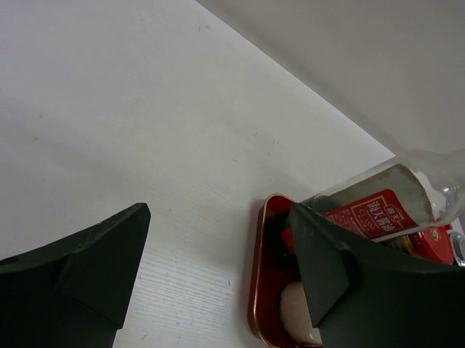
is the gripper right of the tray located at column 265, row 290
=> Nope.
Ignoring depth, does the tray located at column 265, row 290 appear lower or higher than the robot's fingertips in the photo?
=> Lower.
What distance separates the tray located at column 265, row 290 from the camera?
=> 11.6 in.
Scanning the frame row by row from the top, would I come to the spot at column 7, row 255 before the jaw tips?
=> Nope.
